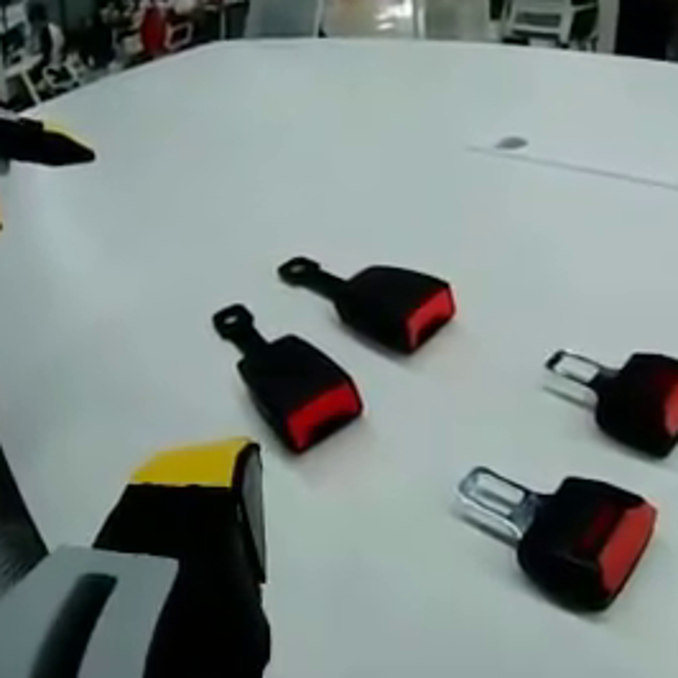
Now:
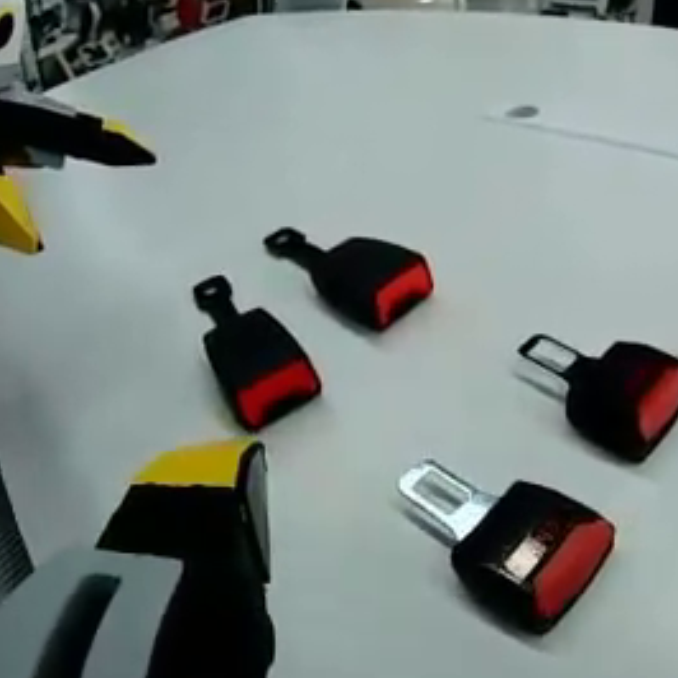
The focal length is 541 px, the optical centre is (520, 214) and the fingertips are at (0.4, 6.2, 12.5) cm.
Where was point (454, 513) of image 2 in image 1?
[511, 513]
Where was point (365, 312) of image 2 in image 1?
[395, 336]
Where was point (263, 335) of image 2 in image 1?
[302, 361]
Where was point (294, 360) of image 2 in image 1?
[338, 384]
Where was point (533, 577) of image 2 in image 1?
[598, 557]
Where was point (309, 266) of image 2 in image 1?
[329, 294]
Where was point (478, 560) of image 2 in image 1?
[543, 549]
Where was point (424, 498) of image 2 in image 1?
[479, 502]
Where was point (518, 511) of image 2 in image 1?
[574, 502]
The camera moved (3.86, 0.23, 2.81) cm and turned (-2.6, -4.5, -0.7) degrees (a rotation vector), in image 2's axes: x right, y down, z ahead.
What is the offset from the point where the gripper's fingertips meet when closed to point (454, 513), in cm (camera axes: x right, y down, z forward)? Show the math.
In image 1: (511, 513)
Lens distortion: large, but it mostly cancels out here
Without the rotation = (511, 513) rotated by (2.6, 4.5, 0.7) degrees = (550, 482)
Parallax in x = 550 - 454 = 96 px
Pixels from centre = 550 - 520 = 30 px
Depth = (focal length · move right - pixels from centre · move ahead) / parallax = (541 · 3.86 - 30 · 2.81) / 96 = (2088.26 - 84.3) / 96 = 2003.96 / 96 = 20.9 cm
Right of the camera ≈ -2.8 cm
Down from the camera ≈ 13.1 cm
Offset = (right, down, depth) - fingertips = (-2.8, 13.1, 20.9) - (0.4, 6.2, 12.5) = (-3.2, 6.9, 8.4) cm
Would the fingertips close on that exact spot? no
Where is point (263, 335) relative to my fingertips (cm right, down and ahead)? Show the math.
In image 1: (302, 361)
Lens distortion: too large to triangulate
Depth ≈ 26.8 cm
Right of the camera ≈ -14.1 cm
Down from the camera ≈ 6.6 cm
Offset = (right, down, depth) - fingertips = (-14.1, 6.6, 26.8) - (0.4, 6.2, 12.5) = (-14.5, 0.4, 14.3) cm
Would the fingertips close on that exact spot? no
